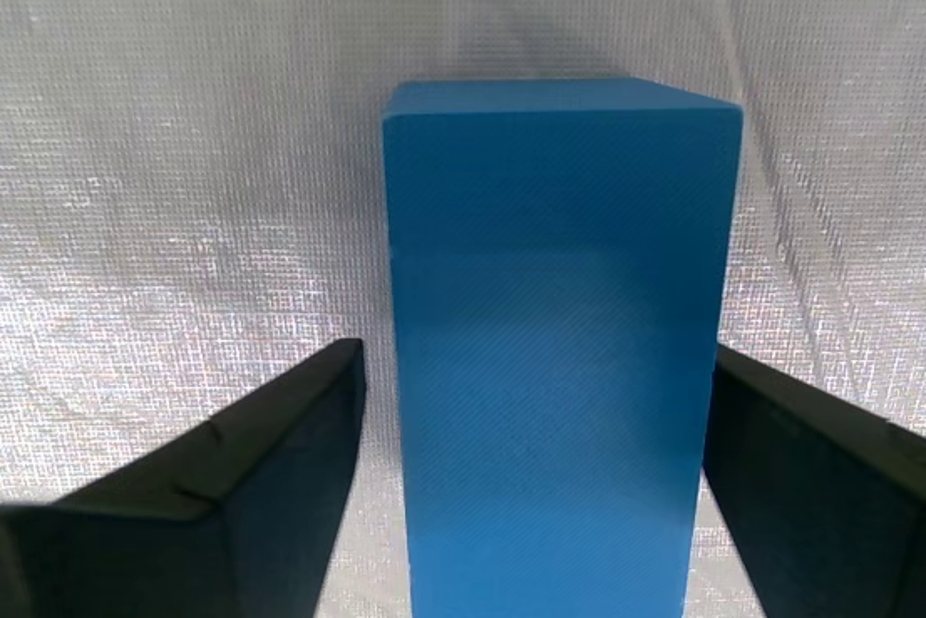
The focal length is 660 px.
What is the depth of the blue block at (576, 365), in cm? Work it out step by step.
Real size ≈ 4.0 cm
Endpoints: (397, 368), (714, 363)
Apparent size = √((714 − 397)² + (368 − 363)²) = 317 px
Depth = focal length × real size ÷ apparent size = 660 × 4.0 ÷ 317 = 8.3 cm
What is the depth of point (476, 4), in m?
0.105
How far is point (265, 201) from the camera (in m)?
0.114
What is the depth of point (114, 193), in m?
0.112
